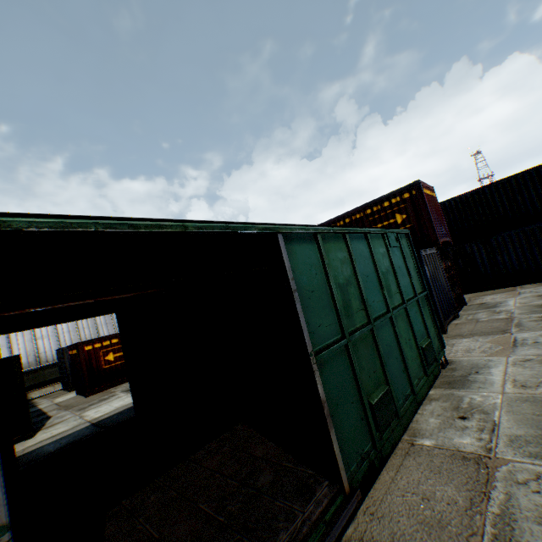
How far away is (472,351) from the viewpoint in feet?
23.3

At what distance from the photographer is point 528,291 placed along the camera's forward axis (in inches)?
492

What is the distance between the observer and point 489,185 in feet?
52.7

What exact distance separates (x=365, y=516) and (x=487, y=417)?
2.65m

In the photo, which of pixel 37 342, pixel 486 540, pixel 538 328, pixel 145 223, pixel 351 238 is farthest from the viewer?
pixel 37 342

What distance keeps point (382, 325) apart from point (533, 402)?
8.42 feet

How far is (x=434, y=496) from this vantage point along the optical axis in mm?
3105

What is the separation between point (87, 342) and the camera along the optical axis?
604 inches

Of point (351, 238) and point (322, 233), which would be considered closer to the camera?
point (322, 233)

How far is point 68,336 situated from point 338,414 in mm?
27393

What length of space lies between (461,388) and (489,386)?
1.54ft

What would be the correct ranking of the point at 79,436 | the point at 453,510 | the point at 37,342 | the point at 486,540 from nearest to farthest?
the point at 486,540 < the point at 453,510 < the point at 79,436 < the point at 37,342

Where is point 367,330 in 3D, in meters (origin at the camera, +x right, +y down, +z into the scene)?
(1.50, 0.93, 4.22)

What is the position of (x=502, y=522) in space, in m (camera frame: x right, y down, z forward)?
(2.25, 2.44, 2.63)

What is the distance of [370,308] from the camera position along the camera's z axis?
181 inches

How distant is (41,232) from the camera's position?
1.71 m

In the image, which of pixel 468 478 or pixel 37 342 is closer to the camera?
pixel 468 478

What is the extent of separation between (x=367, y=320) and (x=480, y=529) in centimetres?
251

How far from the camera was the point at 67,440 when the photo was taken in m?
8.40

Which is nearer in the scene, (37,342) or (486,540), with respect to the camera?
(486,540)

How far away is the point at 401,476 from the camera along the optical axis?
353 cm

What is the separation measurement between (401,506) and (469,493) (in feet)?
2.48

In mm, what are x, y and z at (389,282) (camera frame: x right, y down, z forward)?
(2403, 231, 5473)
